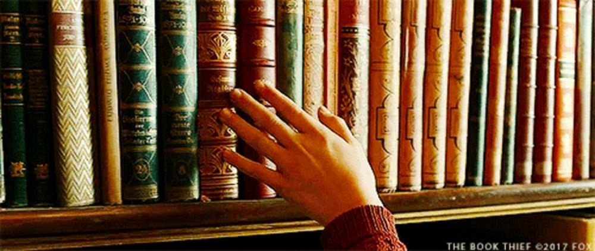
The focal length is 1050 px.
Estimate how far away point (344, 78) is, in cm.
107.0
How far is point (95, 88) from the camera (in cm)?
97.6
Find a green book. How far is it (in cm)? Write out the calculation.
Pixel: (511, 97)
Edges: (506, 182), (516, 8)
Apparent span = √((516 - 506)² + (182 - 8)²) = 174 px
Real span ≈ 19.5 cm
Distance from the camera = focal length × real span / apparent span = 1050 × 19.5 / 174 = 117.7 cm
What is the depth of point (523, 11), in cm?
117.5
